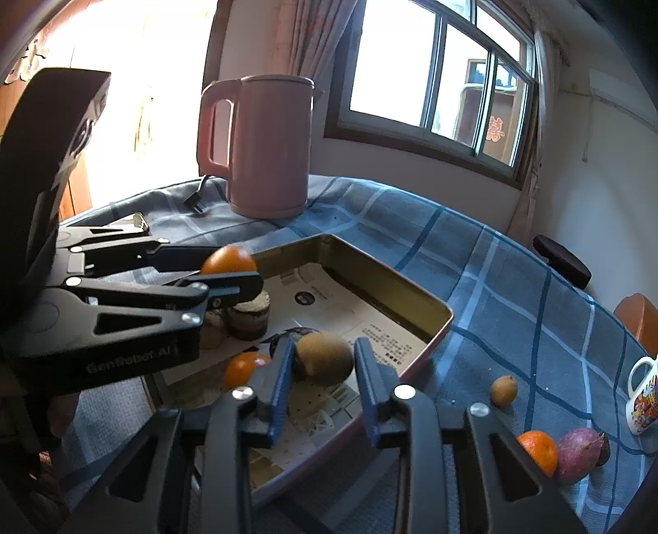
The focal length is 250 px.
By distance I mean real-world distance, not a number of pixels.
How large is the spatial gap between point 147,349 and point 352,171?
4.087 ft

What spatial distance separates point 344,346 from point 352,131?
1.179m

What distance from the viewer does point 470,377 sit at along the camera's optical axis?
17.4cm

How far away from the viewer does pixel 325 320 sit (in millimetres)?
214

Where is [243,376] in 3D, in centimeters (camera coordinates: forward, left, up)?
(12.5, 4.2, -5.2)

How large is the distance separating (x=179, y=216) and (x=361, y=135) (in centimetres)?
101.3

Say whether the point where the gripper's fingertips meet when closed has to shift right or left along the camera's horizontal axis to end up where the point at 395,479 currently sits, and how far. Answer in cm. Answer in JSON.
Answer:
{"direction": "right", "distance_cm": 4.2}

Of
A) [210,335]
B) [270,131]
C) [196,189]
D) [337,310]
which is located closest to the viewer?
[210,335]

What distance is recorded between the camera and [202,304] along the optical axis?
0.334ft

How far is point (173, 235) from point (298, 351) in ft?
0.924

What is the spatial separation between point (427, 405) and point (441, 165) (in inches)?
62.05

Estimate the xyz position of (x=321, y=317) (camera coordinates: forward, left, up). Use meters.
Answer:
(0.217, -0.001, -0.031)

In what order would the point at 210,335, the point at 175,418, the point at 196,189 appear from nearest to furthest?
1. the point at 175,418
2. the point at 210,335
3. the point at 196,189

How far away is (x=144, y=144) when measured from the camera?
950 mm

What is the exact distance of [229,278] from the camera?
0.128 metres

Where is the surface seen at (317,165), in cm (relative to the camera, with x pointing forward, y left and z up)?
(108.5, 1.8, 53.9)

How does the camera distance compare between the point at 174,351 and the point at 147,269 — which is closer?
the point at 174,351

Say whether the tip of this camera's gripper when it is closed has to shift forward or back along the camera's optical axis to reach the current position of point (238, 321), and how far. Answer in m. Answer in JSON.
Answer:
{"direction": "forward", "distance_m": 0.042}

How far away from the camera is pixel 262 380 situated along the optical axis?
0.086 m

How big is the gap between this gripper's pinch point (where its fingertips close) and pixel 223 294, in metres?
0.059

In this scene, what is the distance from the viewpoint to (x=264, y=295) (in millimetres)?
185

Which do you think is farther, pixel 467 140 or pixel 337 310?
pixel 467 140

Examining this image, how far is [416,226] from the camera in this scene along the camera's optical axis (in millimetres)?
350

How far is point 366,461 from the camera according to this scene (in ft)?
0.390

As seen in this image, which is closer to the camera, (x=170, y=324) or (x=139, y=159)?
(x=170, y=324)

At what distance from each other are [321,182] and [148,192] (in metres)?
0.334

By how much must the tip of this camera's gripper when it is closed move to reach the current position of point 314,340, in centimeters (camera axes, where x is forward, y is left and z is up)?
(-1.8, 0.4, 1.0)
